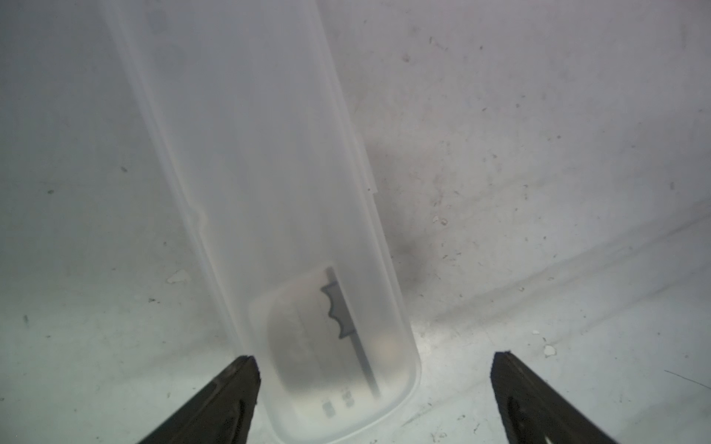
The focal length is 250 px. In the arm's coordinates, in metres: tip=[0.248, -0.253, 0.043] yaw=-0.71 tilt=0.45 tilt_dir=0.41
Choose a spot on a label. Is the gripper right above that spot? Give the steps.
Label: pixel (307, 346)
Going straight down, the gripper lands at: (354, 330)
Error right in the picture ≈ -0.022 m
Error up in the picture ≈ -0.005 m
Picture right, in the arm's axes = (cos(yaw), sin(yaw)) = (cos(-0.71), sin(-0.71)) = (0.758, -0.652)
Picture up, in the arm's axes = (-sin(yaw), cos(yaw)) = (0.652, 0.758)
Move = error right × picture right + error up × picture up = -0.022 × (0.758, -0.652) + (-0.005) × (0.652, 0.758) = (-0.020, 0.011) m
Target = tip + move = (0.248, -0.253) + (-0.020, 0.011) = (0.228, -0.242) m
Length of the move = √((-0.020)² + 0.011²) = 0.023 m
Lined up (within 0.02 m)? 0.023 ≥ 0.02, so no
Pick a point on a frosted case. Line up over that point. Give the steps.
Frosted case: pixel (269, 192)
Going straight down, the gripper lands at: (354, 330)
Error right in the picture ≈ -0.037 m
Error up in the picture ≈ 0.062 m
Picture right, in the arm's axes = (cos(yaw), sin(yaw)) = (cos(-0.71), sin(-0.71)) = (0.758, -0.652)
Picture up, in the arm's axes = (-sin(yaw), cos(yaw)) = (0.652, 0.758)
Move = error right × picture right + error up × picture up = -0.037 × (0.758, -0.652) + 0.062 × (0.652, 0.758) = (0.012, 0.071) m
Target = tip + move = (0.248, -0.253) + (0.012, 0.071) = (0.260, -0.182) m
Length of the move = √(0.012² + 0.071²) = 0.072 m
Already lined up (within 0.02 m)? 0.072 ≥ 0.02, so no
